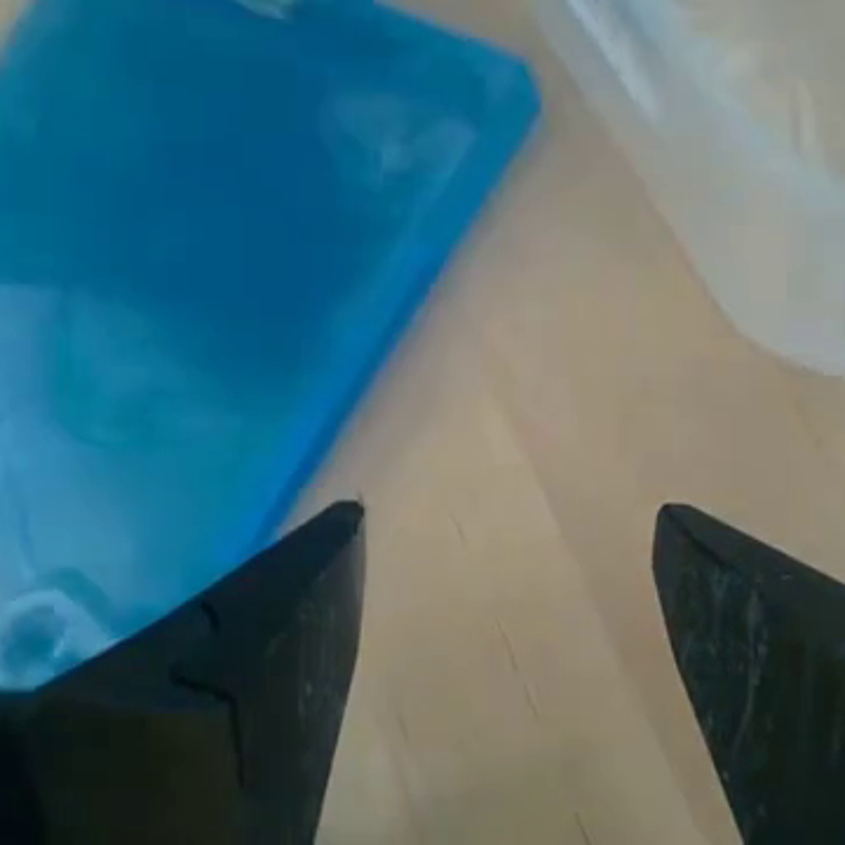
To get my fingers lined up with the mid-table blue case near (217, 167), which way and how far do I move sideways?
The lateral move that lines the hand up with the mid-table blue case is 2.5 in left.
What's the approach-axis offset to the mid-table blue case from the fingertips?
The approach depth from the fingertips to the mid-table blue case is about 3.4 in.
